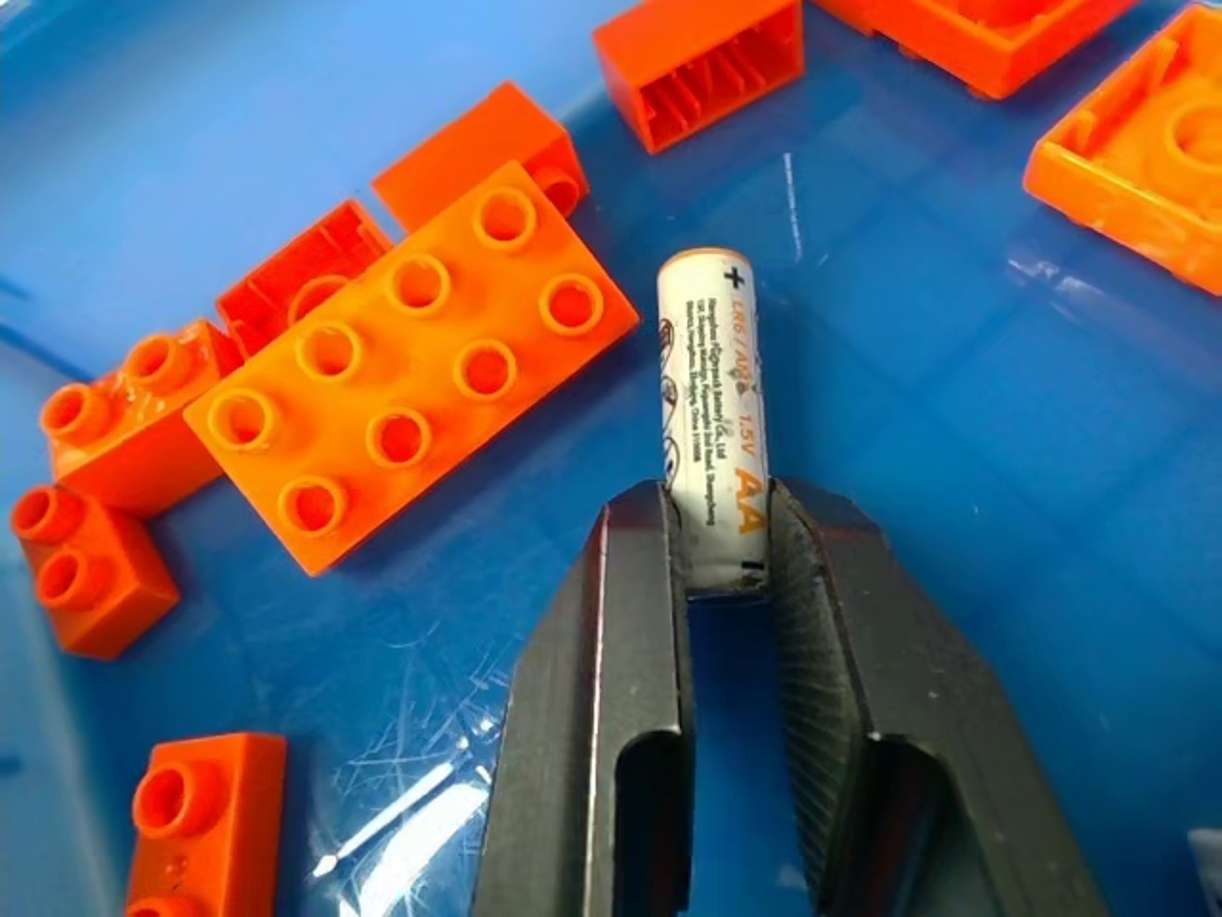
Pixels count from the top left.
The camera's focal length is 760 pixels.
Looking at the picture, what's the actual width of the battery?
1.3 centimeters
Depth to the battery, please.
9.7 centimeters
